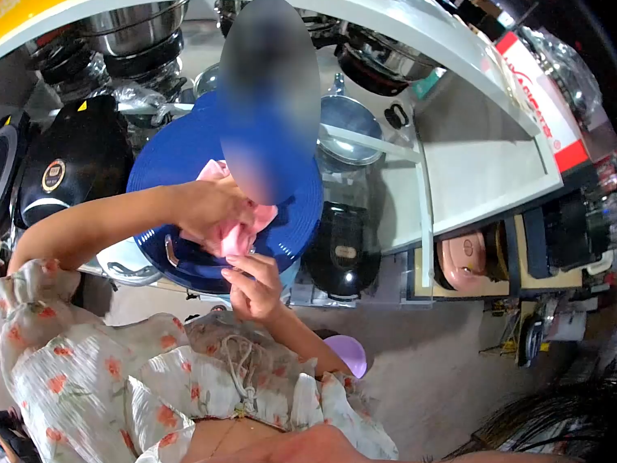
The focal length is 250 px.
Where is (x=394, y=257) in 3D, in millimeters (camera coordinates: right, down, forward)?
(378, 112, 1052)

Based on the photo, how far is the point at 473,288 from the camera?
0.96 meters

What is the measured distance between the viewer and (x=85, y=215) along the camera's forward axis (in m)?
0.19

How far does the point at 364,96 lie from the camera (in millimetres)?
987

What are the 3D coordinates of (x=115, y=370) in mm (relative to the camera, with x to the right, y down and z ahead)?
(-153, 114, 134)

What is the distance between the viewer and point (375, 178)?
1.06 m

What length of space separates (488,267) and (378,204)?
2.043 feet

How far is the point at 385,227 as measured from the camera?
0.94 m

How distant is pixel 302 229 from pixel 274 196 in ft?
0.23

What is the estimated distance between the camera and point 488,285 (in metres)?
1.10

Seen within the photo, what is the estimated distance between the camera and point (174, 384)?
150 mm

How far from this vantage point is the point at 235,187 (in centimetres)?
32.1

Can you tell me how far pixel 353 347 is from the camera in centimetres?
128.1

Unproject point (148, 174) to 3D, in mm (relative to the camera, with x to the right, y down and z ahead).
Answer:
(-266, -100, 353)
